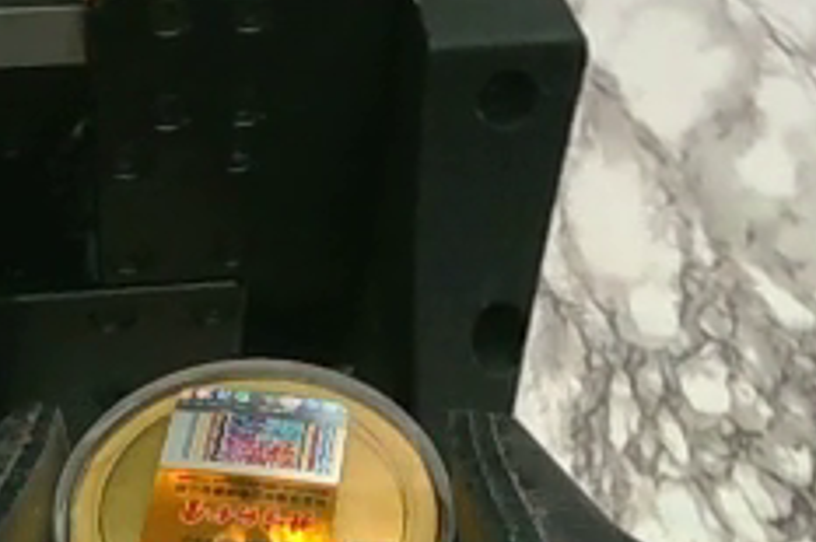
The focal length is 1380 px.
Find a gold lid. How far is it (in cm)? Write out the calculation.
Location: (386, 522)
Edge pixels: (64, 519), (439, 519)
Apparent size = 439 - 64 = 375 px
Actual size ≈ 3.6 cm
Depth = focal length × actual size / apparent size = 1380 × 3.6 / 375 = 13.2 cm
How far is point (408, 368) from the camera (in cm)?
18.3
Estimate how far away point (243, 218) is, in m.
0.193
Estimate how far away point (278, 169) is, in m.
0.188
